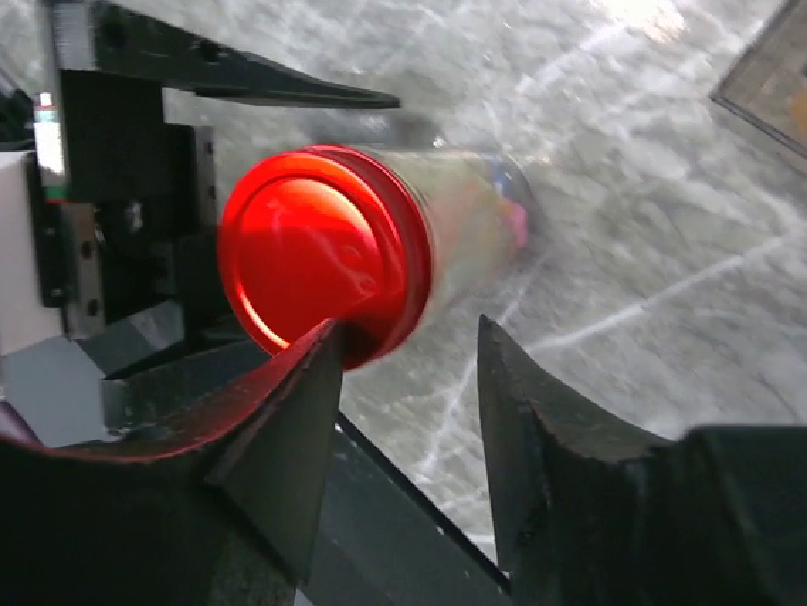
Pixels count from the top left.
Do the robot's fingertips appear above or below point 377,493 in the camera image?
above

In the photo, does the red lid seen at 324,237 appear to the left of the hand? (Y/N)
Y

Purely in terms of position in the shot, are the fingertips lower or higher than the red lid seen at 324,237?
lower

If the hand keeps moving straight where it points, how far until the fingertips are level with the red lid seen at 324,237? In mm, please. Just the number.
17

